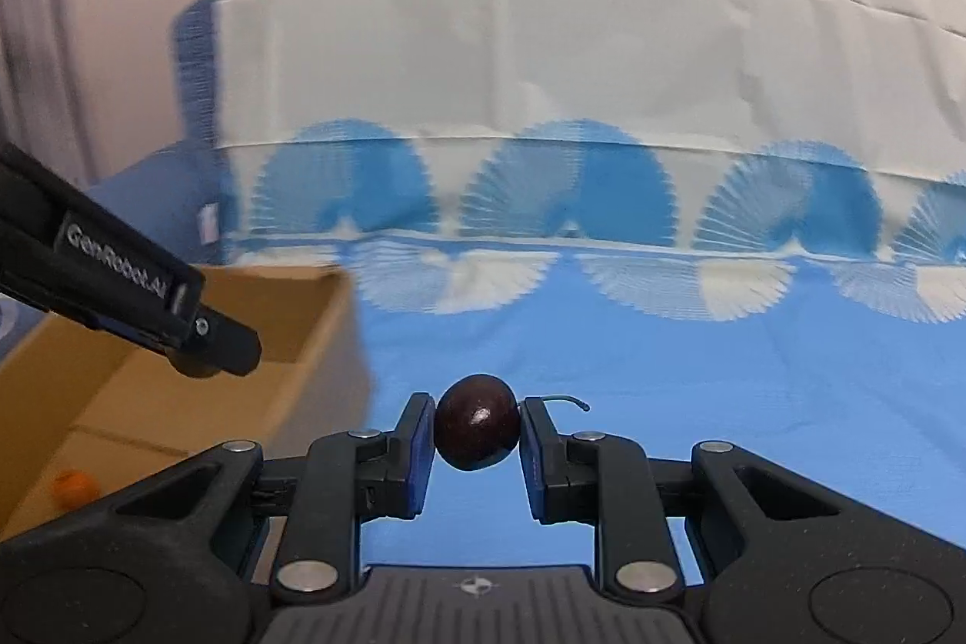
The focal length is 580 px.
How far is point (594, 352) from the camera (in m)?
0.551
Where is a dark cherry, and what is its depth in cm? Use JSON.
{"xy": [477, 427], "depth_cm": 13.3}
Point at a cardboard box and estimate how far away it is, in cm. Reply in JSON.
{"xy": [84, 399], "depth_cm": 45.7}
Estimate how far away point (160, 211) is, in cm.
64.9
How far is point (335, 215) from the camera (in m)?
0.756
